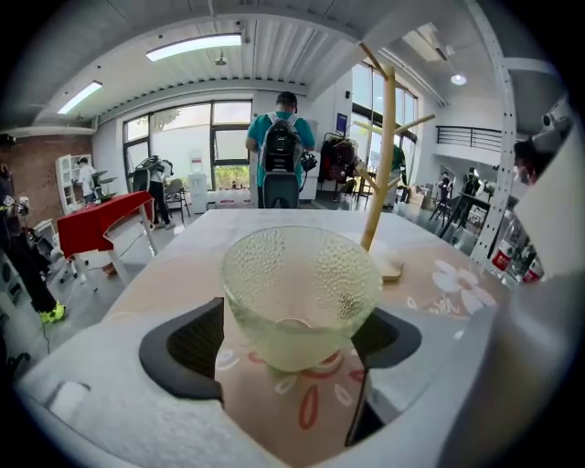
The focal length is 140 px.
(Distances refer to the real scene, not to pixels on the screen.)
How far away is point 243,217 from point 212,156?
344.5cm

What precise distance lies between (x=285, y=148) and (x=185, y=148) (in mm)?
3118

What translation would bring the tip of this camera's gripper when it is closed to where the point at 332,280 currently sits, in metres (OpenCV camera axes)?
(0.030, -0.010, 0.009)

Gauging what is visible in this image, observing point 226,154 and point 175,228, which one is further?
point 226,154

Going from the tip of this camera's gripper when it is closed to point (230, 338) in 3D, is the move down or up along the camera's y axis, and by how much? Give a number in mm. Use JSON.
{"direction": "down", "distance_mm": 44}

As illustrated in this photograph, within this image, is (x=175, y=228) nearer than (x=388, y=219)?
No

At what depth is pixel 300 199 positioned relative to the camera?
3.084 metres

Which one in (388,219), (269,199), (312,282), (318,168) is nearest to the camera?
(312,282)

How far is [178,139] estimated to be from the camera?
93.31 inches

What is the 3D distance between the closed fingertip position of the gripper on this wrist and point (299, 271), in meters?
0.024

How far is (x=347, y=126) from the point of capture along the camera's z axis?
2.963m

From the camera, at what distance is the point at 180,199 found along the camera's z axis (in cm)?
218.2

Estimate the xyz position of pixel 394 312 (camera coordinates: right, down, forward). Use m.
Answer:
(0.125, 0.097, 0.130)

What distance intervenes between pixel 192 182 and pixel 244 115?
6.546ft

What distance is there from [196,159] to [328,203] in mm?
3016

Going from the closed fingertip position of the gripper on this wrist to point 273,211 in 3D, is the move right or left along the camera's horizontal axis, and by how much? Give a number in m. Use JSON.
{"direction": "left", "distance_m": 0.065}

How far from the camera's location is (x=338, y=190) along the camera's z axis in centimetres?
356.5

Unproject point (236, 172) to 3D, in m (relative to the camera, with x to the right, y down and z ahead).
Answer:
(-1.339, -1.481, 3.117)

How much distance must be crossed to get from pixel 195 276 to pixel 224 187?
3575mm

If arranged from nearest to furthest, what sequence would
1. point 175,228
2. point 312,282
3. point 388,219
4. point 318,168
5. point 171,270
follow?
point 312,282 < point 171,270 < point 388,219 < point 175,228 < point 318,168

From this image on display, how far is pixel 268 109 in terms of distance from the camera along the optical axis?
243.9 cm

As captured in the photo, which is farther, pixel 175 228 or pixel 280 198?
pixel 175 228

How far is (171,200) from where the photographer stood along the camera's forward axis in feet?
6.947

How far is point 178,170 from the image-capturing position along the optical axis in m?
2.629

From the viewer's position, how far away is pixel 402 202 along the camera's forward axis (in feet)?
12.346

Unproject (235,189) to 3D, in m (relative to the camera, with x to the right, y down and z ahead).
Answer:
(-1.347, -1.042, 3.152)

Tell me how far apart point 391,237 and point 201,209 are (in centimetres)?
327.1
